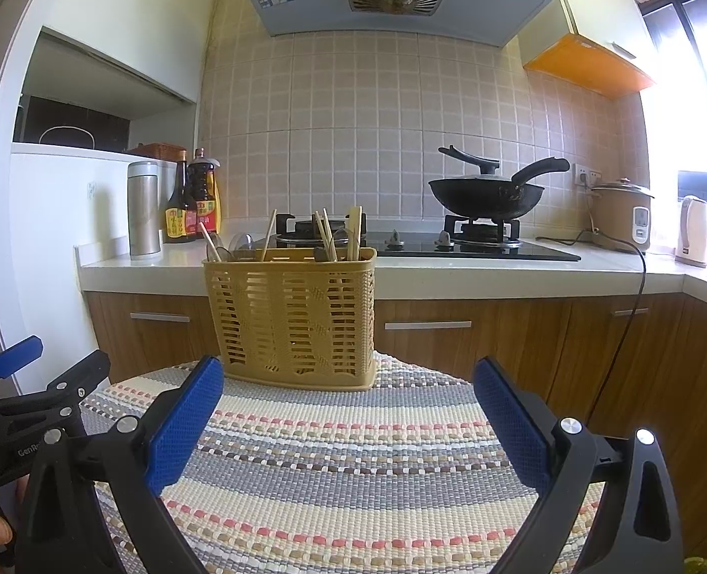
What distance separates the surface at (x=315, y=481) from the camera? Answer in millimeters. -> 206 mm.
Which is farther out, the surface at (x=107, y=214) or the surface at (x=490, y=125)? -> The surface at (x=490, y=125).
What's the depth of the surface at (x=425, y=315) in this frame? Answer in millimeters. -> 477 mm.
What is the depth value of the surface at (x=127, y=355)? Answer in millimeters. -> 514 mm.
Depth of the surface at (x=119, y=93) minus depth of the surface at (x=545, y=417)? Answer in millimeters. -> 532 mm.
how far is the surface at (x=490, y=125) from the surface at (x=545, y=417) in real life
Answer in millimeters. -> 1132 mm.
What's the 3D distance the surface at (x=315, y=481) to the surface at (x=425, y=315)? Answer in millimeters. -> 324 mm.
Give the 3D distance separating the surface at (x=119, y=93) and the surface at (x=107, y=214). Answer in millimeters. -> 462 mm.
